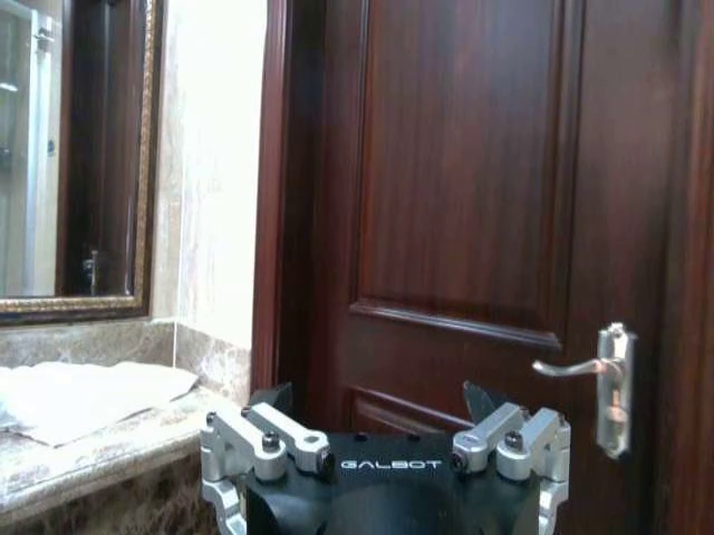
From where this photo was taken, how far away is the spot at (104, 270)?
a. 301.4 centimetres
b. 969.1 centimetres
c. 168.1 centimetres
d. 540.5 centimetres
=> c
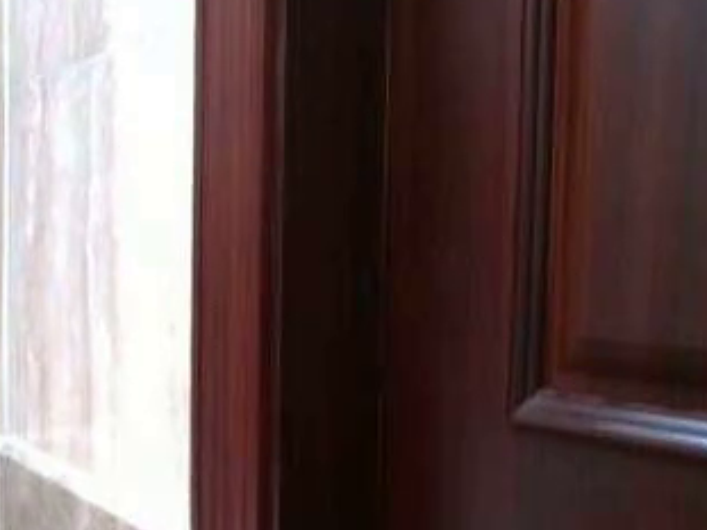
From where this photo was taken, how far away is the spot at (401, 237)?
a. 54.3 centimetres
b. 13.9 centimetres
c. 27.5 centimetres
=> a
